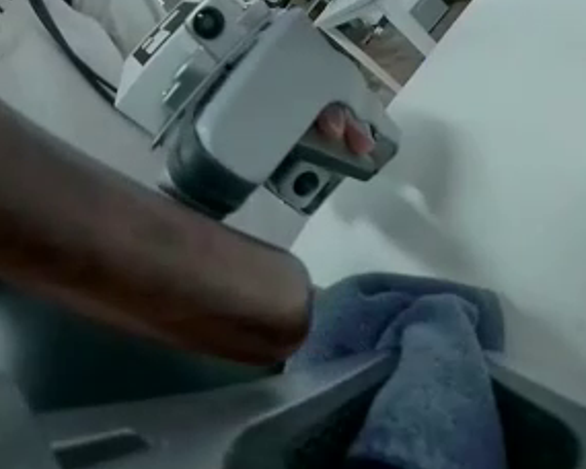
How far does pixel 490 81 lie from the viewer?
0.17 metres

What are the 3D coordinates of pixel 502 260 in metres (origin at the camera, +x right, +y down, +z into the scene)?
(0.095, 0.015, 0.122)

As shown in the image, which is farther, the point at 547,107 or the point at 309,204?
the point at 309,204

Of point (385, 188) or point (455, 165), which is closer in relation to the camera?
point (455, 165)

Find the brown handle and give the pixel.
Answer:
[97,245]

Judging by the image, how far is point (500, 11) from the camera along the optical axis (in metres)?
0.18

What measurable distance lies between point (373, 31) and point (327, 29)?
1967 mm

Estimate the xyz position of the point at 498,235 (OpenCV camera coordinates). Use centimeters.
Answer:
(9.8, 0.3, 12.8)

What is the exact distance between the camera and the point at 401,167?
224 mm

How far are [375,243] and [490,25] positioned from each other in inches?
8.32

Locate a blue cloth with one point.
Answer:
(430, 402)

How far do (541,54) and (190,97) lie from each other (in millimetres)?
219

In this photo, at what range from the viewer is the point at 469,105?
180 mm

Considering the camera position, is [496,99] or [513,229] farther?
[496,99]

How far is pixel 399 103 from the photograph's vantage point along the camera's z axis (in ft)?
0.86

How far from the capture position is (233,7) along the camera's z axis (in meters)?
0.15

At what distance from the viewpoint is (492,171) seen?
145 millimetres

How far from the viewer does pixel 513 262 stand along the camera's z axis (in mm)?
117
